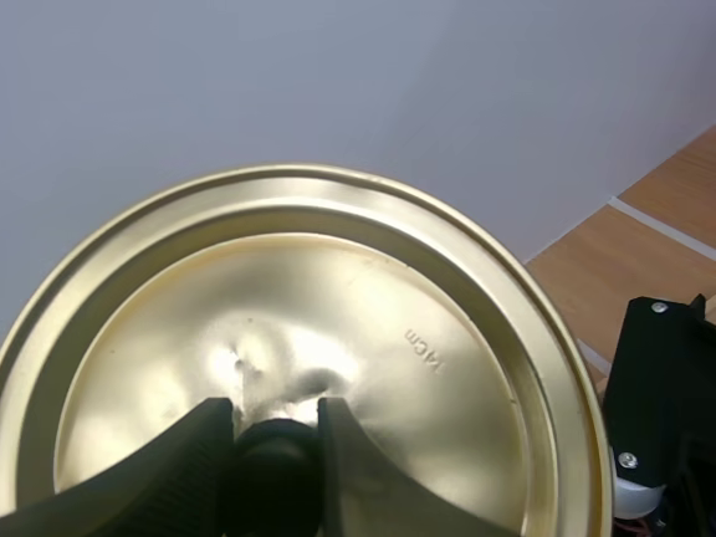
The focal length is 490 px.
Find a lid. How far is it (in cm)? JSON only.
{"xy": [272, 289], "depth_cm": 14.4}
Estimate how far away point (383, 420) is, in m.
0.137
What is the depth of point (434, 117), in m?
0.345
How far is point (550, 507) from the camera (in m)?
0.125
